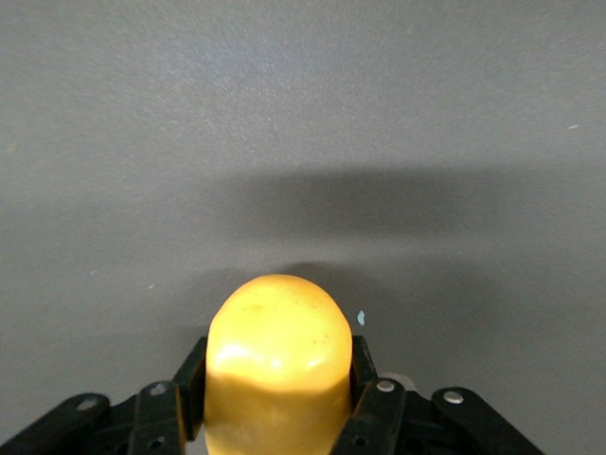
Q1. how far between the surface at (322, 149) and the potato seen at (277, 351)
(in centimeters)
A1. 8.3

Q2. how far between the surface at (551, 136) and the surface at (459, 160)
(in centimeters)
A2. 3.9

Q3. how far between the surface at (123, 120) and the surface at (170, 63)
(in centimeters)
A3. 3.1

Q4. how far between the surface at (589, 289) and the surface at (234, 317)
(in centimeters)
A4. 15.9

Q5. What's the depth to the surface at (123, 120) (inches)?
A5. 6.0

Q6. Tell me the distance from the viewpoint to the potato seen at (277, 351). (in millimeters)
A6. 119

